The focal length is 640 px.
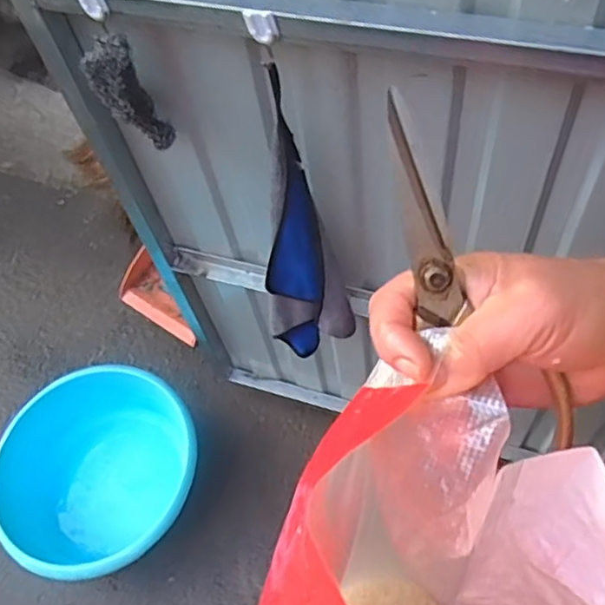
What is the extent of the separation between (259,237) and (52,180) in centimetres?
118.0

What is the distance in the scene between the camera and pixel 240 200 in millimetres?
859

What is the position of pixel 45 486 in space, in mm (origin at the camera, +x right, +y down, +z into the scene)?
(-538, 384, 1383)

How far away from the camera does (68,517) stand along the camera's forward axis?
1.380 metres

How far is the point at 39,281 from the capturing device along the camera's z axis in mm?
1702

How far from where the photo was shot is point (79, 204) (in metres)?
1.807

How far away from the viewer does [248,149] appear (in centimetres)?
76.2

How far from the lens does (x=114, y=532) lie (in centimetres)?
133.8

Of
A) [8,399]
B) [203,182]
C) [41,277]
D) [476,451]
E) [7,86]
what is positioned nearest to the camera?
[476,451]

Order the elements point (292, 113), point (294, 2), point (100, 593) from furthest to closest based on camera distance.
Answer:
point (100, 593) > point (292, 113) > point (294, 2)

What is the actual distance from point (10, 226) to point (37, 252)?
0.126 meters

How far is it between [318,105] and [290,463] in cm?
94.7

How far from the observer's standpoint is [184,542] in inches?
52.58

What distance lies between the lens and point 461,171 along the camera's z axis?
2.373 ft

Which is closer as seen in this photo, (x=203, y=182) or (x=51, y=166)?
(x=203, y=182)

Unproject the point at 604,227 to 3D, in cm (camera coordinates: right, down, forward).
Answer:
(33.2, -8.2, 70.0)

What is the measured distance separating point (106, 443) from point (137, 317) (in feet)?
1.077

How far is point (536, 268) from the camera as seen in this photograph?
0.270 m

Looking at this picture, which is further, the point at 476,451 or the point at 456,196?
the point at 456,196

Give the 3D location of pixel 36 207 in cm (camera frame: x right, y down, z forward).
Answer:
(-74.8, -26.8, 181.6)

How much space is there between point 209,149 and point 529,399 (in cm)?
56.3

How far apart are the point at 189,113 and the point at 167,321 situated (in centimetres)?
94.8

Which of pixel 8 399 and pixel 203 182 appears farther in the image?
pixel 8 399
